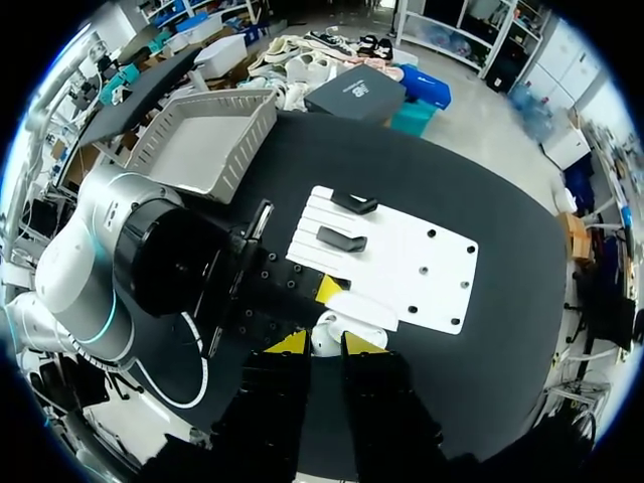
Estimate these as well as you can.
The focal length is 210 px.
Of the two, pixel (389, 102) and the case @ (337, 328), the one nearest the camera is the case @ (337, 328).
Weighing pixel (243, 201) against pixel (438, 103) for camera distance, the nearer is pixel (243, 201).
Relative to the camera, pixel (425, 119) sits at a depth of 35 inches.
